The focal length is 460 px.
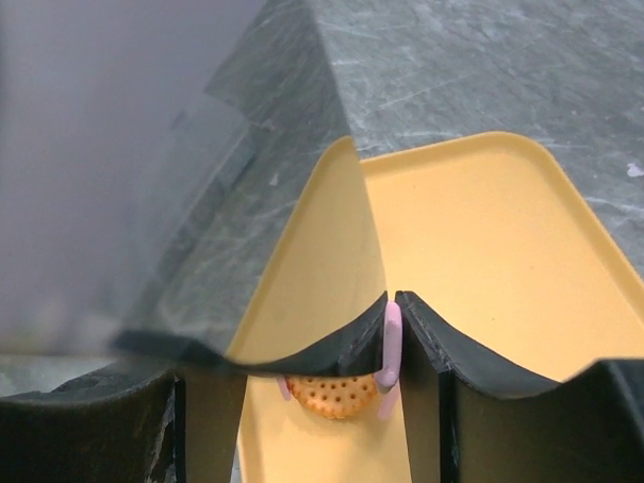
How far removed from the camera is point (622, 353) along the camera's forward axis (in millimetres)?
229

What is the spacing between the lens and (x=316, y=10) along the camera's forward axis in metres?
0.44

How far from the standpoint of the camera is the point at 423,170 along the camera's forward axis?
310mm

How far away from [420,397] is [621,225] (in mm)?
246

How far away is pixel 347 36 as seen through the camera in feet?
1.34

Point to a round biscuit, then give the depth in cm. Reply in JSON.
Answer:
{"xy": [332, 396], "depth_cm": 21.9}

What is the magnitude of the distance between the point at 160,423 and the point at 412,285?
0.20 m

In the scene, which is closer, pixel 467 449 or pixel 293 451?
pixel 467 449

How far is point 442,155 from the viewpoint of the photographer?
1.024 ft

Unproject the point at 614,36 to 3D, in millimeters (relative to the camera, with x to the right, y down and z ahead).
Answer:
(251, -176, 380)

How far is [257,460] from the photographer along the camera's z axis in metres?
0.22

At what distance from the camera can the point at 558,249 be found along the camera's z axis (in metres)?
0.27

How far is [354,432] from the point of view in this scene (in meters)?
0.22

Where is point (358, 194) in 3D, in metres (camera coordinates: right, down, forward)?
(0.024, -0.031, 0.306)

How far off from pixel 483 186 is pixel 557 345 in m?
0.11

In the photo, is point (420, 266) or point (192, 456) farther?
point (420, 266)

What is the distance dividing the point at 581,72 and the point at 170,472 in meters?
0.40

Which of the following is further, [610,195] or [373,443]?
[610,195]
